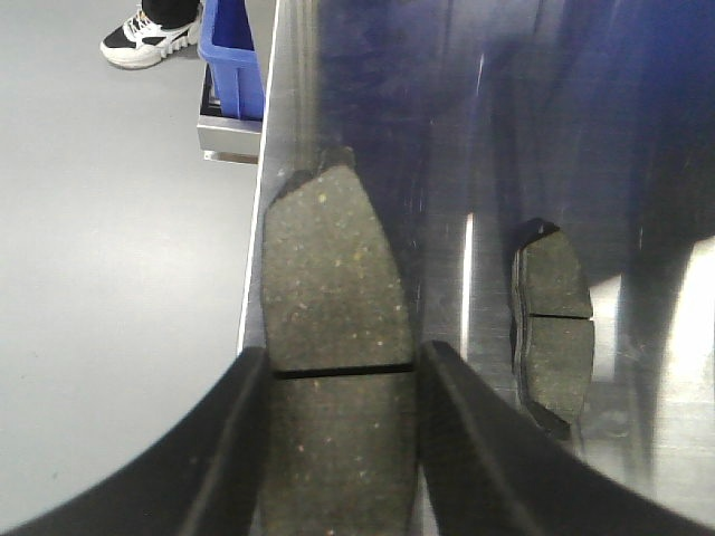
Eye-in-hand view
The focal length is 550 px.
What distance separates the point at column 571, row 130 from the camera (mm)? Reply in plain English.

About 343 mm.

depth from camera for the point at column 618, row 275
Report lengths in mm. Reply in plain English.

The camera is 311 mm from the point at column 618, row 275.

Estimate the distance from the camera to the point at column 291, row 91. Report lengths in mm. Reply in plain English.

Looks like 359 mm.

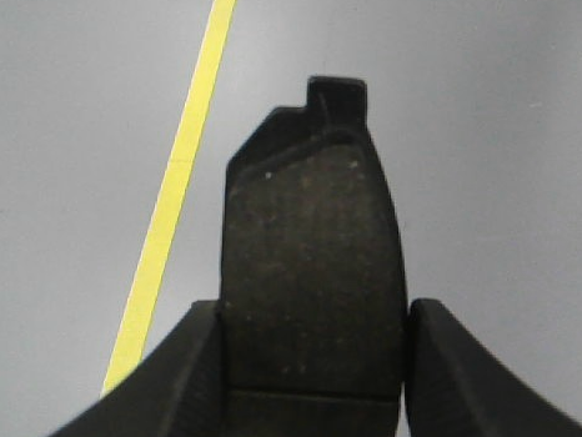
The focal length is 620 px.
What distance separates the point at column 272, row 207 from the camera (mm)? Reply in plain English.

About 118 mm.

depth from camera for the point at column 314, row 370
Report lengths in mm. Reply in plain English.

The camera is 117 mm from the point at column 314, row 370.

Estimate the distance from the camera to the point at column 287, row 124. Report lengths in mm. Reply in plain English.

Looks like 119 mm.

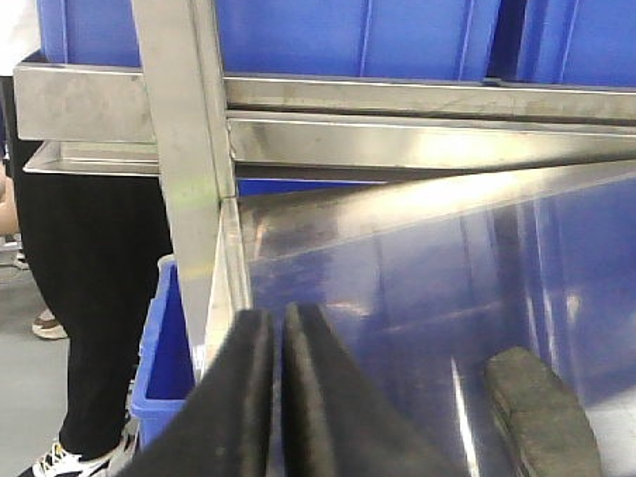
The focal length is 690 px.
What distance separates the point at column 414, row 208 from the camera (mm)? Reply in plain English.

About 597 mm.

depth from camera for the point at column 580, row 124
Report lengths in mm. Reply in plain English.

The camera is 690 mm from the point at column 580, row 124.

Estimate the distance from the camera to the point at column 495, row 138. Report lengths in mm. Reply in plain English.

Looks like 658 mm.

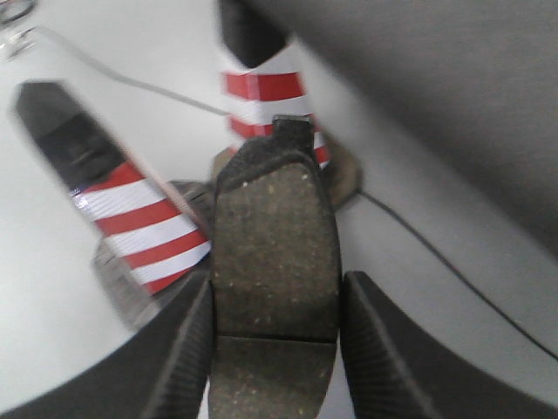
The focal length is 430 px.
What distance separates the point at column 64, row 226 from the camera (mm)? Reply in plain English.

About 1227 mm.

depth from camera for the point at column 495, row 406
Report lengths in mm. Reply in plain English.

The camera is 62 mm from the point at column 495, row 406.

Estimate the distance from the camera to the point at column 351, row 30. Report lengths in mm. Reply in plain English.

Looks like 447 mm.

